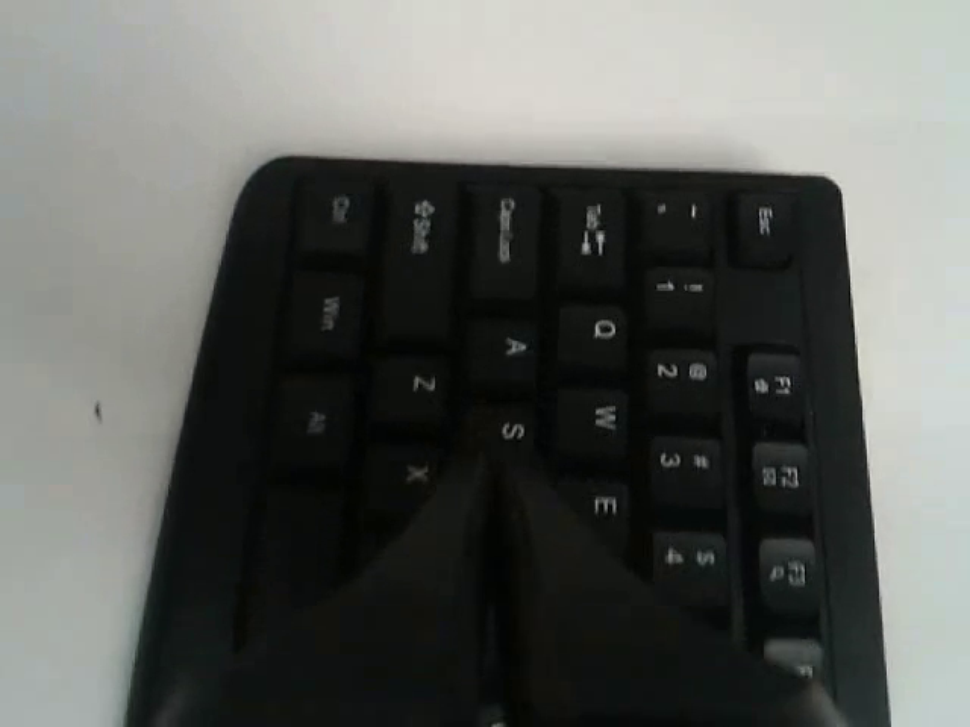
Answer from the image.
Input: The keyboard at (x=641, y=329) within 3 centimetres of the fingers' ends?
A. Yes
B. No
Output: B
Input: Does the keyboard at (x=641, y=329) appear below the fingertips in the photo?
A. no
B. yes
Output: A
